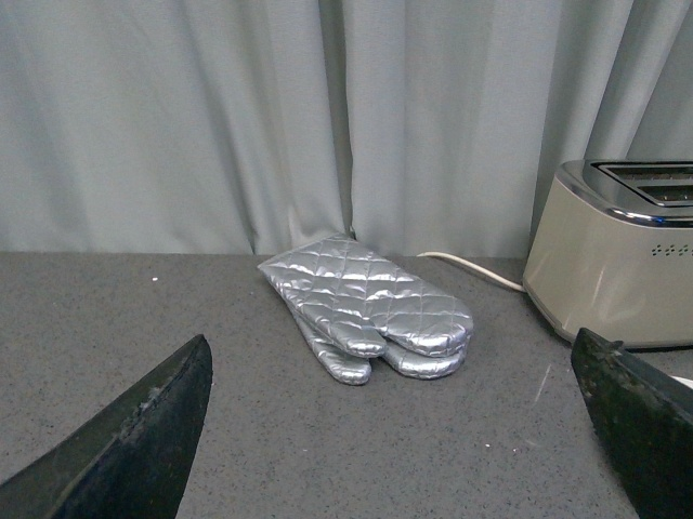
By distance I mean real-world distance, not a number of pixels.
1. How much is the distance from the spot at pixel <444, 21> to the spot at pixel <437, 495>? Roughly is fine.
492 mm.
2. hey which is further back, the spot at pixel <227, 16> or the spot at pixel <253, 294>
The spot at pixel <253, 294>.
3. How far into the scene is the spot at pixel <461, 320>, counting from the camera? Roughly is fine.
465 mm.
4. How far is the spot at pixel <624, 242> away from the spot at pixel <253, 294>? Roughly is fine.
432 mm.
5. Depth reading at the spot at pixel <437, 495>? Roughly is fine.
351 mm.
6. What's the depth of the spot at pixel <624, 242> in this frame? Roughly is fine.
420 mm.
